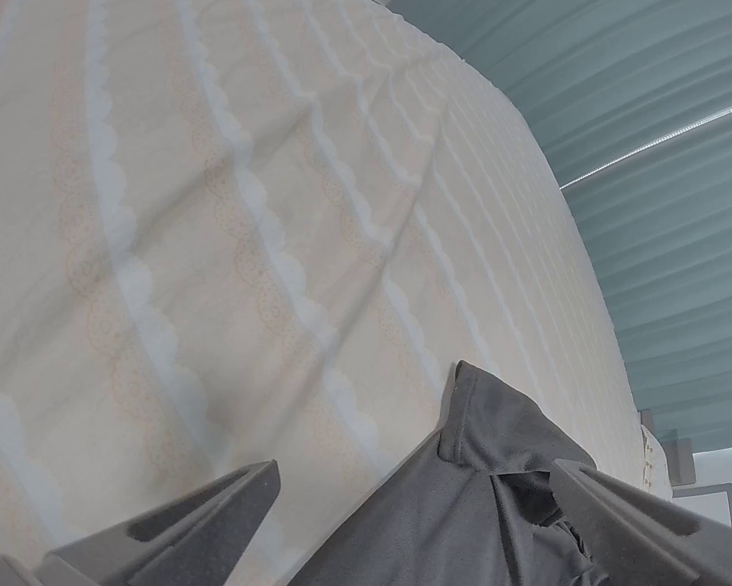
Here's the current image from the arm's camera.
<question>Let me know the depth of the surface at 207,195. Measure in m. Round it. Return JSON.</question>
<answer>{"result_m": 0.15}</answer>
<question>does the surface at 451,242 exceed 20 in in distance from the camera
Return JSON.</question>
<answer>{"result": false}</answer>
